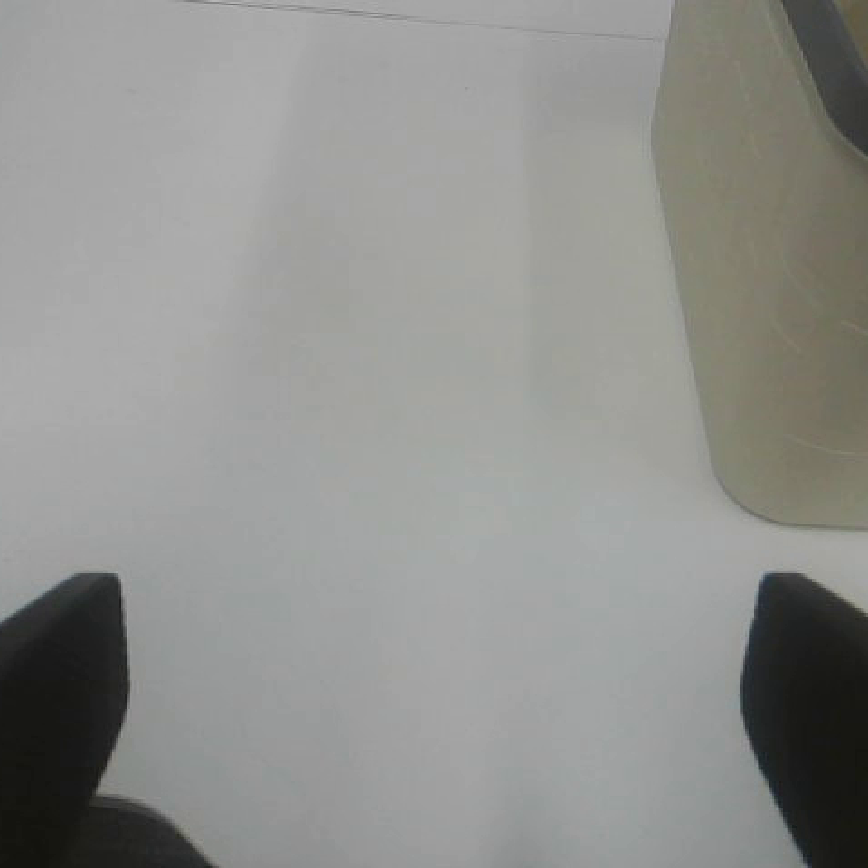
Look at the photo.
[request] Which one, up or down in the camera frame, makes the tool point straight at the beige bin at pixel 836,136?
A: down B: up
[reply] B
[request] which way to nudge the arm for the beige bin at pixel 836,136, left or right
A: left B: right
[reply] B
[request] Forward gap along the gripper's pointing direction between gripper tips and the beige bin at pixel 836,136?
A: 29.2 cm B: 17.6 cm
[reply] B
